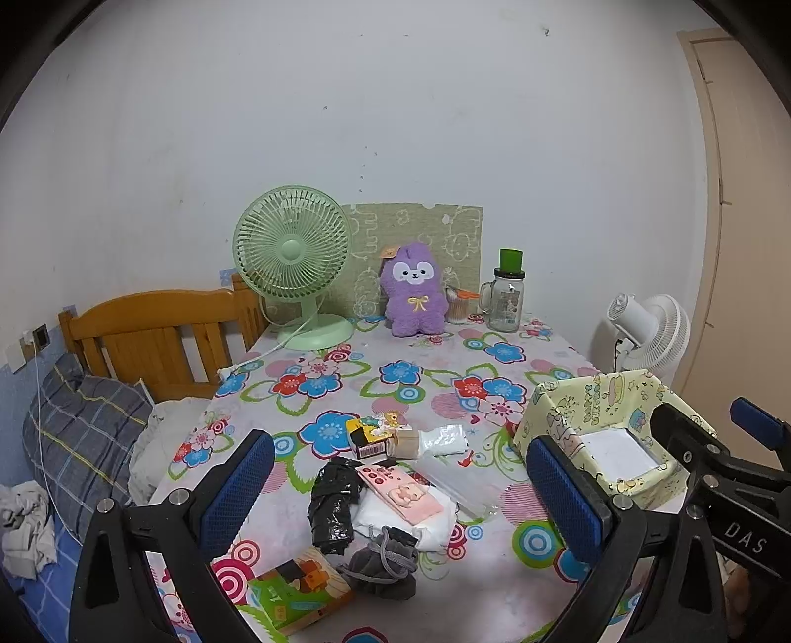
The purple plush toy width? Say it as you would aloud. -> twelve centimetres
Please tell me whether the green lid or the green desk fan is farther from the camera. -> the green lid
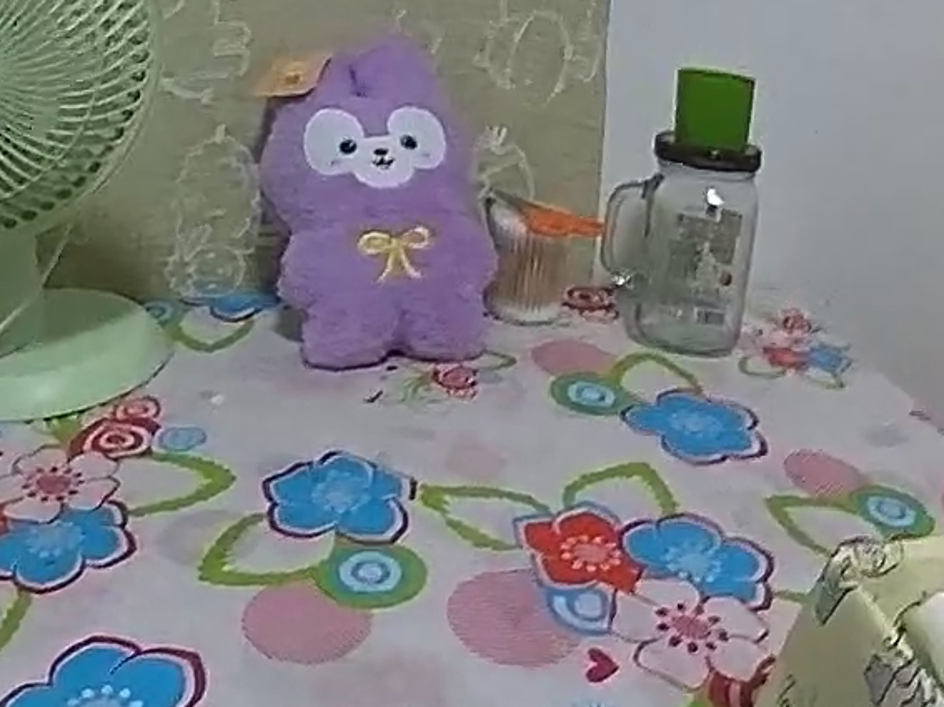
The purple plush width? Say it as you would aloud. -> twelve centimetres
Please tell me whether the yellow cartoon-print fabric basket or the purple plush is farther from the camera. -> the purple plush
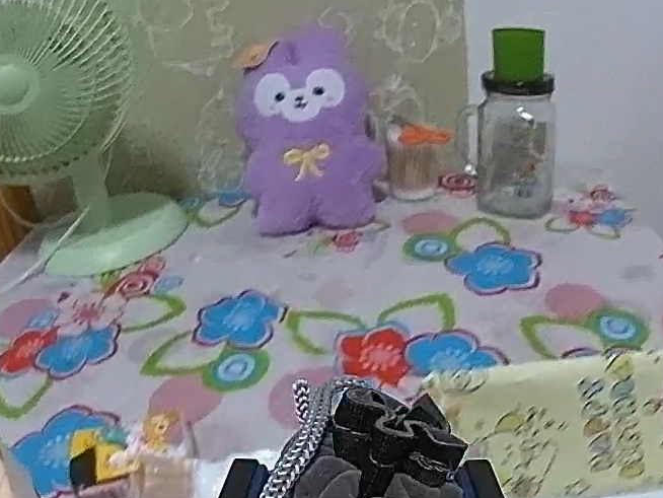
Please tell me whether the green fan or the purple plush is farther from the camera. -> the purple plush
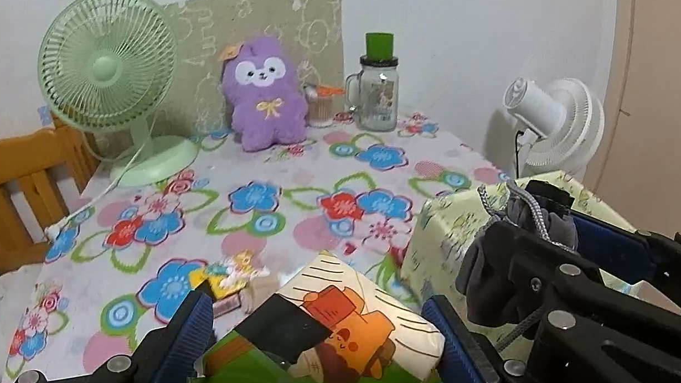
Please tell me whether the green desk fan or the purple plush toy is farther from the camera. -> the purple plush toy
